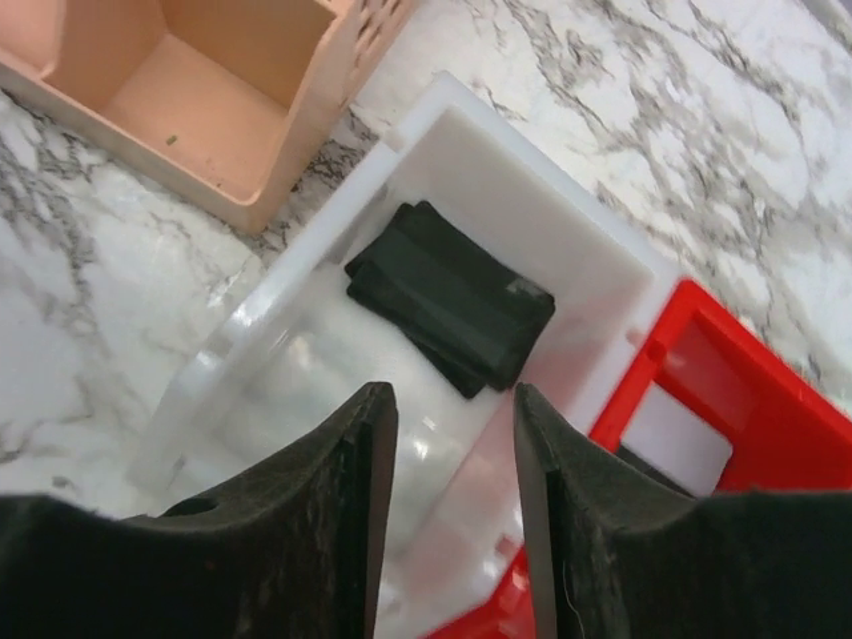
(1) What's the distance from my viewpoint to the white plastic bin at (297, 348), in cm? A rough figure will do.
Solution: 25 cm.
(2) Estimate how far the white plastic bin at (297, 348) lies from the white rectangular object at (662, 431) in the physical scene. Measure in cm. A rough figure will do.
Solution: 19 cm.
